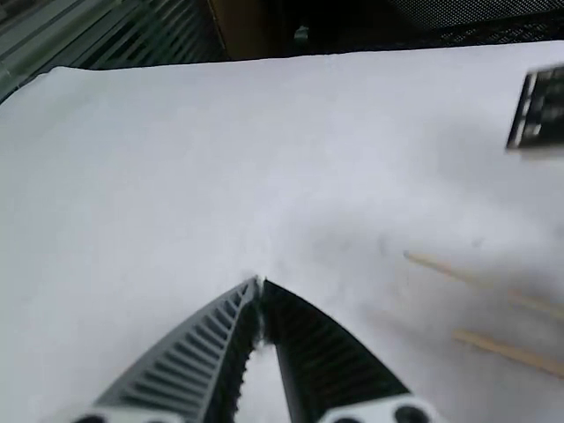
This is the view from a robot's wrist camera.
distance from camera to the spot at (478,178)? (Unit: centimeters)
27.6 centimeters or so.

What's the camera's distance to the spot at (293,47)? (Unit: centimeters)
Its depth is about 77.8 centimeters.

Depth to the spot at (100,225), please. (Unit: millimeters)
It's roughly 314 millimeters from the lens.

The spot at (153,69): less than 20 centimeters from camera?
No.

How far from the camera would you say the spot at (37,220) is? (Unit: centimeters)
Roughly 33.0 centimeters.

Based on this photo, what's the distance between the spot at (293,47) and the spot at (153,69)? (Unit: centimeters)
Best guess: 36.3 centimeters.

